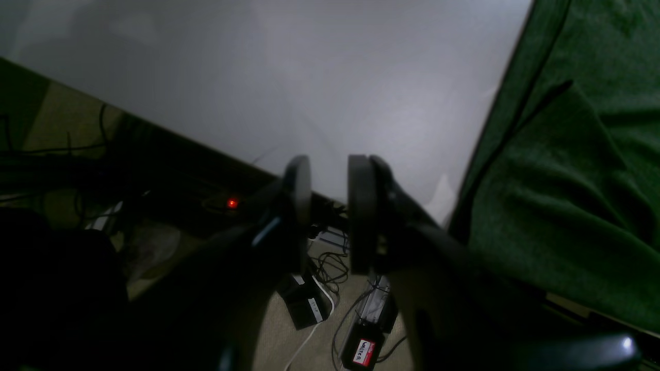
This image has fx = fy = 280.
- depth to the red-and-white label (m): 0.809
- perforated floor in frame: No.
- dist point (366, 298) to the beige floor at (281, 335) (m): 0.286
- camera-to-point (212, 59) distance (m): 0.141
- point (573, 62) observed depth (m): 0.170
